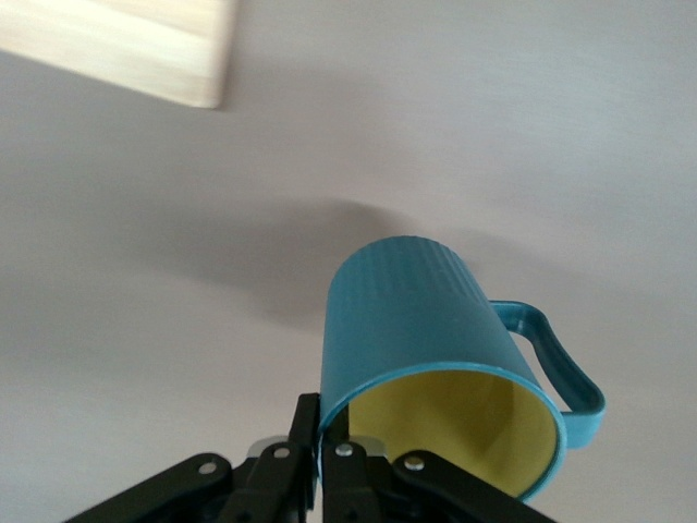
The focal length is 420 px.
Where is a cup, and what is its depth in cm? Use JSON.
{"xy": [425, 364], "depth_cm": 12.4}
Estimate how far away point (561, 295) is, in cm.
28.4
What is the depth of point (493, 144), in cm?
25.0
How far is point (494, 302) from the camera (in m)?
0.213
